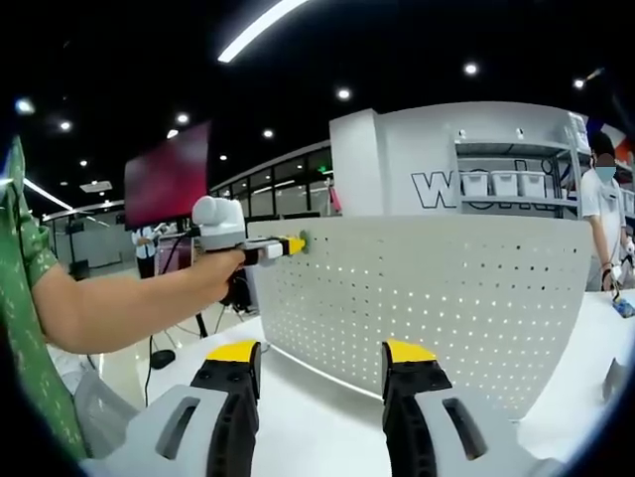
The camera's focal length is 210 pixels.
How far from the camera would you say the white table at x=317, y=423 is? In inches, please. Maybe 11.6 in.
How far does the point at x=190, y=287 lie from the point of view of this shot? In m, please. I'd say 0.238 m.
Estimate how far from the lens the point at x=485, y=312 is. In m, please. 0.212 m or so.
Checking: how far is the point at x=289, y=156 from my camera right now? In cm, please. The point at x=289, y=156 sits about 421.2 cm away.
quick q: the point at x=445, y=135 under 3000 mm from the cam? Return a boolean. true
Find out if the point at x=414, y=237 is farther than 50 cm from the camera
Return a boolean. false
